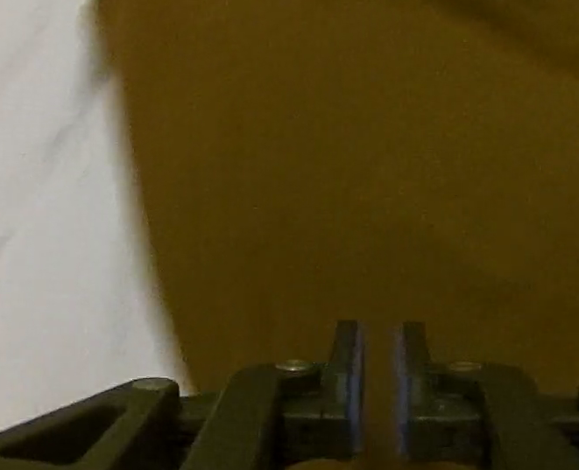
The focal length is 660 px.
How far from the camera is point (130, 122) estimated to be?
284 mm

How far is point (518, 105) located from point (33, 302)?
23.9 cm

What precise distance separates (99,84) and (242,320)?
157 millimetres

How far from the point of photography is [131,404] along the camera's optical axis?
0.091 meters

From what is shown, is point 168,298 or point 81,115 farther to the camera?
point 81,115

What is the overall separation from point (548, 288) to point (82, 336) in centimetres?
19.2

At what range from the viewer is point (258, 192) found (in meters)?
0.263

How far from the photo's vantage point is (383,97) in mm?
291

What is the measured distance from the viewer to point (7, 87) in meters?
0.320

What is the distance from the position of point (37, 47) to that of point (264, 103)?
0.145 meters

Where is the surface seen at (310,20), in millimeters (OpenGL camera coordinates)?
(9, 105, -312)

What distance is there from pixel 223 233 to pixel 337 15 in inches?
5.26

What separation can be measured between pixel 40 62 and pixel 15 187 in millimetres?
76

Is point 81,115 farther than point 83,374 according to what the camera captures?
Yes

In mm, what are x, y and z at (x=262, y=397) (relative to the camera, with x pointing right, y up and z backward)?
(-4, -24, -95)

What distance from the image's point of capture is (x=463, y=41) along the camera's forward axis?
315mm

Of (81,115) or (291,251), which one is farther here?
(81,115)

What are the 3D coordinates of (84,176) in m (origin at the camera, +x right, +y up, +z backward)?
(-0.097, 0.026, -0.298)

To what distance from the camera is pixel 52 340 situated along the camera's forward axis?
261mm

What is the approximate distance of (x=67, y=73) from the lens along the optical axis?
0.326 m

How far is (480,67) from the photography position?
306mm
